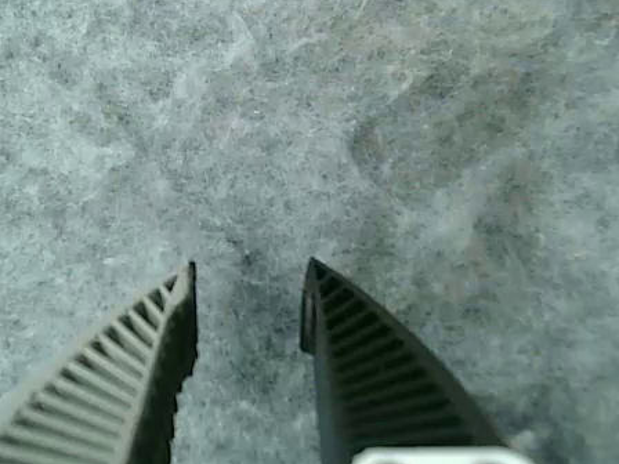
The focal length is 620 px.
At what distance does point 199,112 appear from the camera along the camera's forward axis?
15.7 centimetres

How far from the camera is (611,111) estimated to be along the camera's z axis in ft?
0.521

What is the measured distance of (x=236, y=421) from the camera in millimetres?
140

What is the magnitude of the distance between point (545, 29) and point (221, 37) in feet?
0.276

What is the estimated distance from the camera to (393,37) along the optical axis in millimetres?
163

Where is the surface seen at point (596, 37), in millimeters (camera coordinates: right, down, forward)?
(73, -50, 164)

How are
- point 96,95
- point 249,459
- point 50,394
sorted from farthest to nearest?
point 96,95, point 249,459, point 50,394

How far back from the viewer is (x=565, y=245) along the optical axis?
150 mm

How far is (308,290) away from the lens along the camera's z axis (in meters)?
0.127

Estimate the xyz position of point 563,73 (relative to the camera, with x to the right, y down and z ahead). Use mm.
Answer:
(64, -40, 161)

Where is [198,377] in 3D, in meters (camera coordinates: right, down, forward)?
(-0.025, 0.033, 0.142)

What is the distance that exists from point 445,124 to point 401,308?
47mm

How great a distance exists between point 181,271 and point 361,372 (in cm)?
4.4

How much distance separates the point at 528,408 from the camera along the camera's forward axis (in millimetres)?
141

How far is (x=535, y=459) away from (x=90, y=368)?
94 mm

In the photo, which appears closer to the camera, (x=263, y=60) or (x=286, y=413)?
(x=286, y=413)

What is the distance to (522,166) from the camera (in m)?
0.155

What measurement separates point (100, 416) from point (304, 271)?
0.068 metres

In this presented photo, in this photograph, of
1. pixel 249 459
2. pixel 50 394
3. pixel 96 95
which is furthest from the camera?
pixel 96 95

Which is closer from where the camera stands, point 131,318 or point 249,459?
point 131,318

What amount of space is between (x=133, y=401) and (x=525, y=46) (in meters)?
0.130

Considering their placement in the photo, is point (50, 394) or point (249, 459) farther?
point (249, 459)

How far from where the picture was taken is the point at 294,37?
0.534ft
